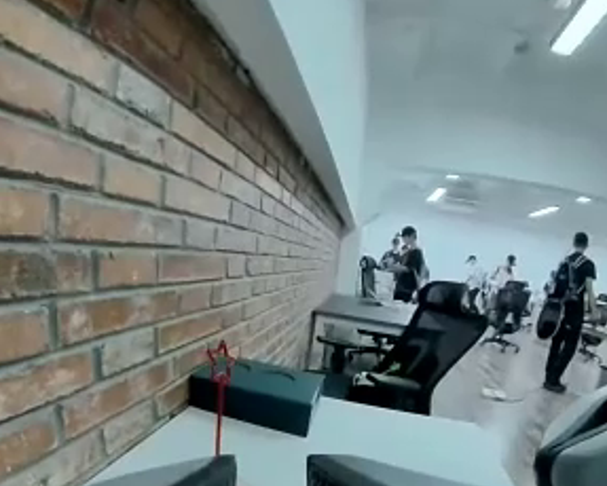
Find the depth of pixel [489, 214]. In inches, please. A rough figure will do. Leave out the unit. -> 177
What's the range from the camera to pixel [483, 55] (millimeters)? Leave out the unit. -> 2679
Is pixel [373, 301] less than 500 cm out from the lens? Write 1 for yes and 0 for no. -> 1
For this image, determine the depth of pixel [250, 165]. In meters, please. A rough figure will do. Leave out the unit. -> 0.77
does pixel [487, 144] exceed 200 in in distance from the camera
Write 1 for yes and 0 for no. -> 0
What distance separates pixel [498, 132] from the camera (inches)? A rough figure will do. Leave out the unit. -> 110
